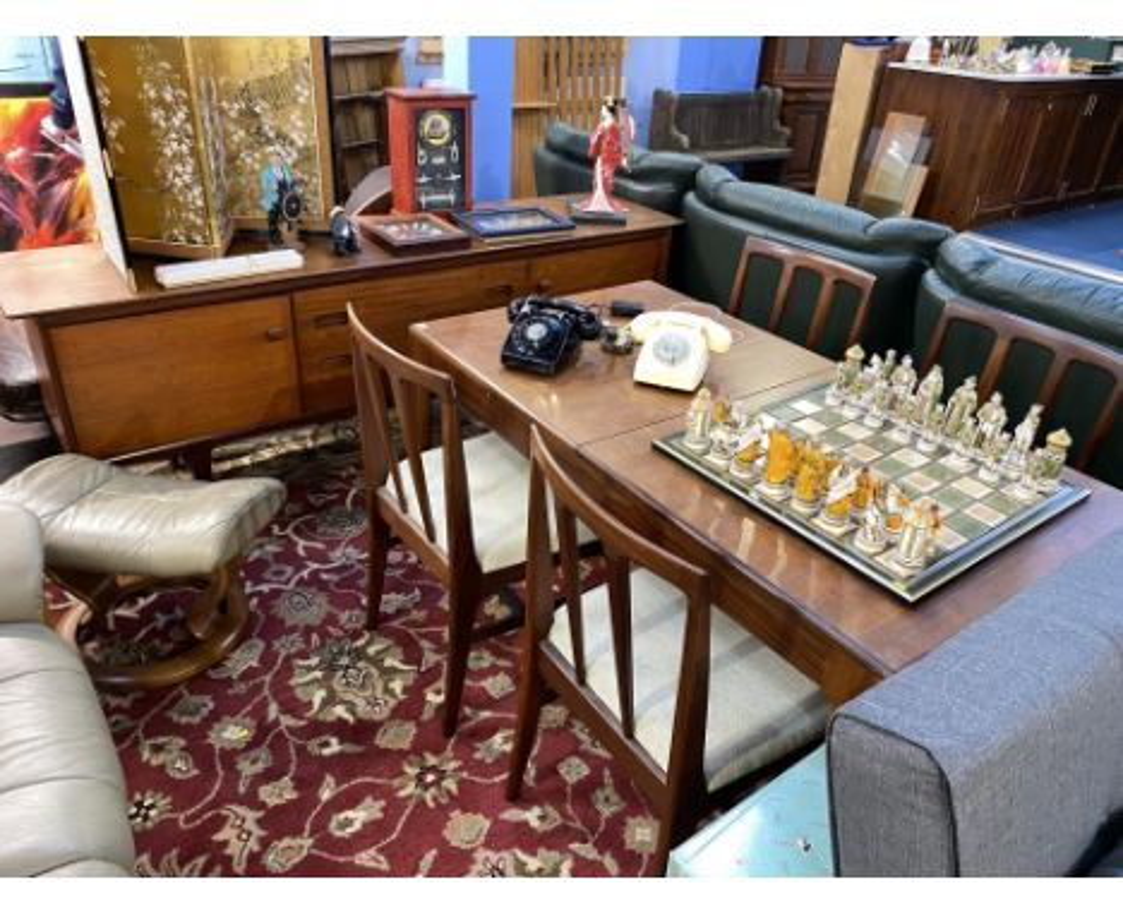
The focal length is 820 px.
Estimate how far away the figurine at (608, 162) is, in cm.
264.3
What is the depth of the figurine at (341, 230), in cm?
235.5
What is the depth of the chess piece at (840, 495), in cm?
127.6
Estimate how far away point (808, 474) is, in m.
1.316
